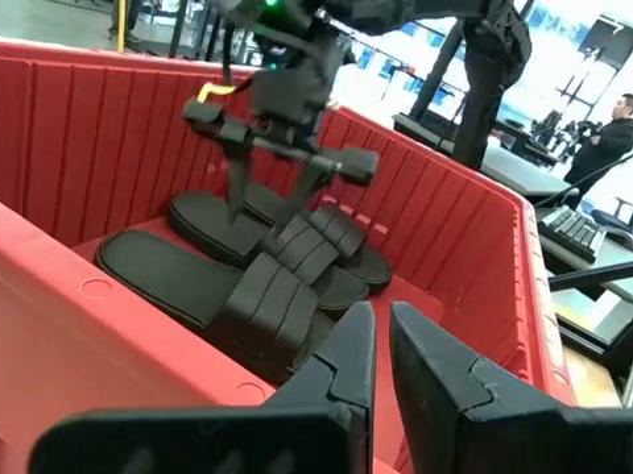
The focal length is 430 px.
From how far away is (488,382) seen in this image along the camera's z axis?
0.063m

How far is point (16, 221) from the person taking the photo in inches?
5.88

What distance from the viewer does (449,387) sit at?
6.3 centimetres

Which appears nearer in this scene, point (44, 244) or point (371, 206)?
point (44, 244)

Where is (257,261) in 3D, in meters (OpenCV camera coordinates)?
(-0.056, 0.024, 0.418)

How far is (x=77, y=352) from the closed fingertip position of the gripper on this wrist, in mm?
106

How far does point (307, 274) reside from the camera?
0.443m

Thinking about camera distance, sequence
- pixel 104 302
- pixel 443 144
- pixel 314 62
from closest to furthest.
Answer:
pixel 104 302
pixel 314 62
pixel 443 144

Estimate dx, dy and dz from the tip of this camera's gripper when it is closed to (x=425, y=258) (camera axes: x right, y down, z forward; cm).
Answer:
(13.8, 1.1, 48.9)

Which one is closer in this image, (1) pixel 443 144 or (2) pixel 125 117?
(2) pixel 125 117

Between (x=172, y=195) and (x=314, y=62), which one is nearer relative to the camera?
(x=314, y=62)

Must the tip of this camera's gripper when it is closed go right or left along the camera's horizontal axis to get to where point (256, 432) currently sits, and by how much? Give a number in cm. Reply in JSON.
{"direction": "left", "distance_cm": 2.2}

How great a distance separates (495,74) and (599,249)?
68.3 centimetres

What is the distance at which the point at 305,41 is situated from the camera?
1.243 feet

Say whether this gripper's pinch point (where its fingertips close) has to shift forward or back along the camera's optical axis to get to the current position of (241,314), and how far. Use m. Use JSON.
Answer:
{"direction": "forward", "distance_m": 0.266}

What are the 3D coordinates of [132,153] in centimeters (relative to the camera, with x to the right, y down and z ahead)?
(-19.0, -8.7, 45.4)

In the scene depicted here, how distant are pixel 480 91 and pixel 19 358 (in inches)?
23.20

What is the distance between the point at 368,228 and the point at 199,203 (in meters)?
0.238

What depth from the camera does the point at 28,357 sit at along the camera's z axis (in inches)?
6.44

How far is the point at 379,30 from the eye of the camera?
402 mm

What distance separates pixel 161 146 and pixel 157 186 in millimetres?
50

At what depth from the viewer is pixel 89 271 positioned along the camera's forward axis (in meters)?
0.140

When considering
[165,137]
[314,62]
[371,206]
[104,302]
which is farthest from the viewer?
[371,206]

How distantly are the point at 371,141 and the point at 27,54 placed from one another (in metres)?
0.395

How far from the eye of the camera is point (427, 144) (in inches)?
45.79

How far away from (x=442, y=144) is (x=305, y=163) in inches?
33.62

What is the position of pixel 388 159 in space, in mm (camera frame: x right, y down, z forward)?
(100, -107, 589)
